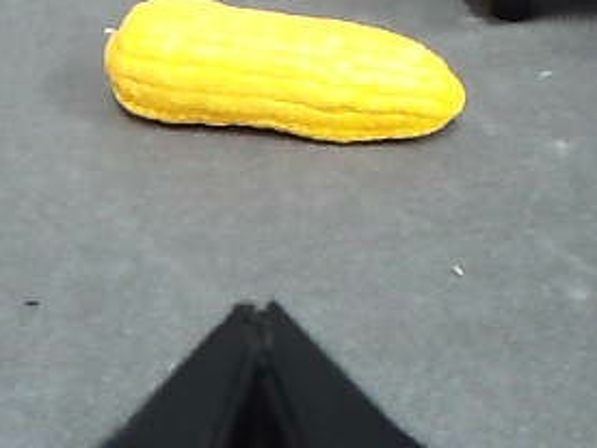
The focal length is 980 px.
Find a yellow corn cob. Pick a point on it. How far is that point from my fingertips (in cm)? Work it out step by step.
Where the fingertips would meet: pixel (264, 373), depth: about 12.3 cm
Yellow corn cob: pixel (208, 61), depth: about 35.7 cm
Ahead = object depth - fingertip depth = 35.7 - 12.3 = 23.4 cm
Right of the fingertips: about -1.8 cm
Down from the fingertips: about -5.7 cm
Distance = sqrt(ahead^2 + right^2 + down^2) = sqrt(23.4^2 + (-1.8)^2 + (-5.7)^2) = 24.2 cm
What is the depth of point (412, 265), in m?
0.311
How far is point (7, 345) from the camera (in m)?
0.286
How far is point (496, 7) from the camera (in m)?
0.452
